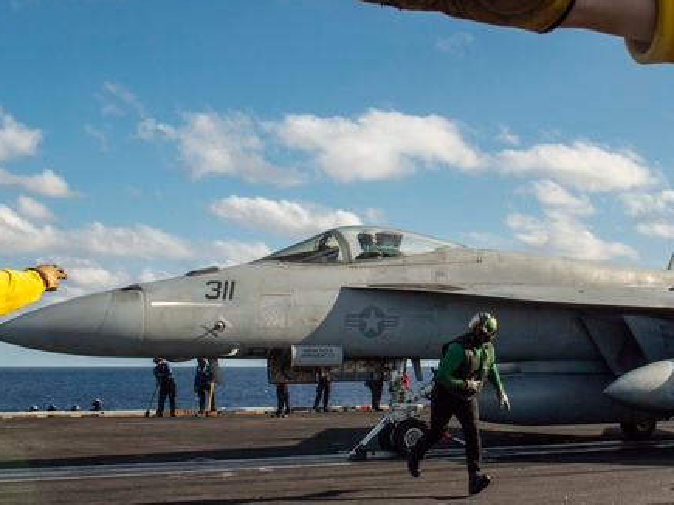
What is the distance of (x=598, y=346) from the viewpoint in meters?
15.1

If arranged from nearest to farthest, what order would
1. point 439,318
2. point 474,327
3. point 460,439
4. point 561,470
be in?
1. point 474,327
2. point 561,470
3. point 439,318
4. point 460,439

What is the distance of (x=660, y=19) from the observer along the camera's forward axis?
1.32 m

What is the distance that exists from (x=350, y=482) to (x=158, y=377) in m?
16.7

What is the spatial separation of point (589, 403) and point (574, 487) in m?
4.56

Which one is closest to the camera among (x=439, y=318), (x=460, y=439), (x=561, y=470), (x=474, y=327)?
(x=474, y=327)

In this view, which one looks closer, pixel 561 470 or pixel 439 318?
pixel 561 470

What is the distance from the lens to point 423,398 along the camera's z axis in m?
13.4

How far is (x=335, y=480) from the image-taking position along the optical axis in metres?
10.9

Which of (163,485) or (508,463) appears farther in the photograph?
(508,463)

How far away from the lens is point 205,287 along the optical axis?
13003 millimetres

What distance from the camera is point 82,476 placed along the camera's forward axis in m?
11.7

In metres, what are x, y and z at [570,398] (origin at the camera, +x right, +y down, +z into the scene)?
(3.50, 2.20, 14.34)

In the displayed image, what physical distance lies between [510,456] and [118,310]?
5.75m

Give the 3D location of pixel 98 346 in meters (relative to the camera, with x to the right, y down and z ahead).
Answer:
(-2.78, 1.12, 12.28)

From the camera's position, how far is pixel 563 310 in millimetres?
14949

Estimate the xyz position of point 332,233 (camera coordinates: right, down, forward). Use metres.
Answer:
(-0.04, -0.28, 14.29)

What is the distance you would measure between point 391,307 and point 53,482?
496 centimetres

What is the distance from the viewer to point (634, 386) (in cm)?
1307

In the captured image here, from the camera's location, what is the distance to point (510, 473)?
11651 millimetres

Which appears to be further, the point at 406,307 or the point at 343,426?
the point at 343,426

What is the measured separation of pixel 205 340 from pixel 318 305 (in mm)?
1599

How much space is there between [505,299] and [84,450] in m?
6.57
